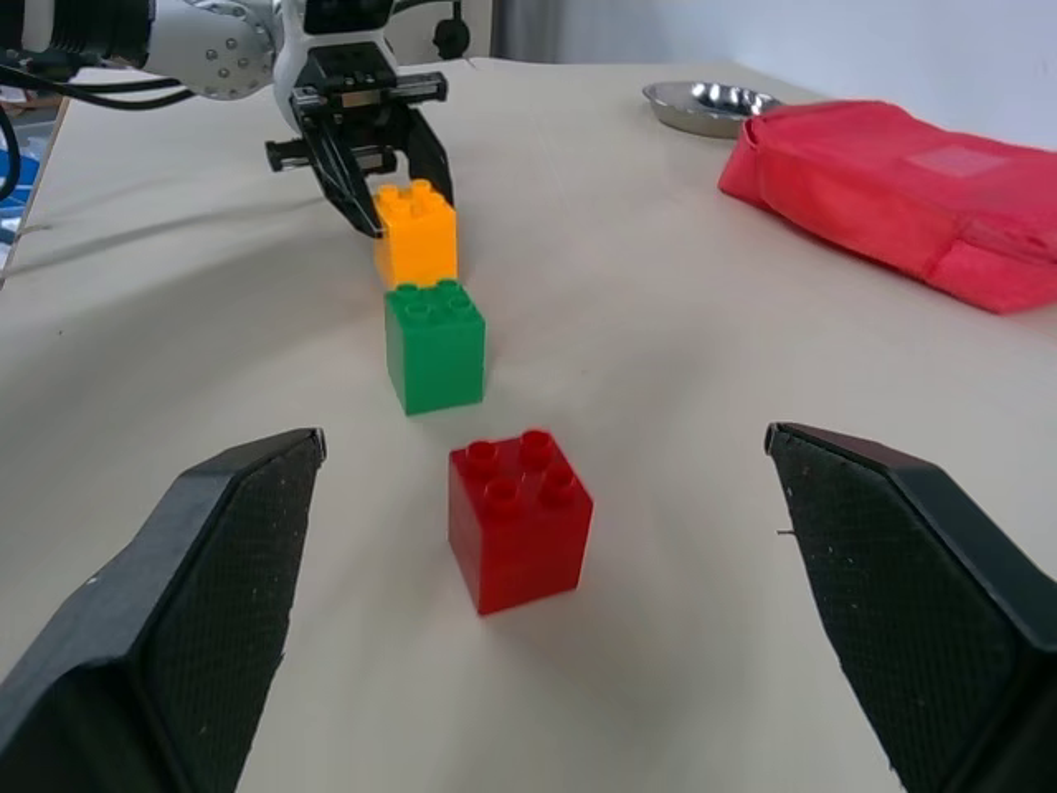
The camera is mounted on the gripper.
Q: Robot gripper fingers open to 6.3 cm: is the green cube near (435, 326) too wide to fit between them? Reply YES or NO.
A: NO
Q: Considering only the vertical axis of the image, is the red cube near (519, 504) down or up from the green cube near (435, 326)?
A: Down
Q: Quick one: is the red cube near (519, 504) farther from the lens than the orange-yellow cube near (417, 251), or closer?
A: Closer
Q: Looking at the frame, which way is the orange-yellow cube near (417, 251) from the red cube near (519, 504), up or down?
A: Up
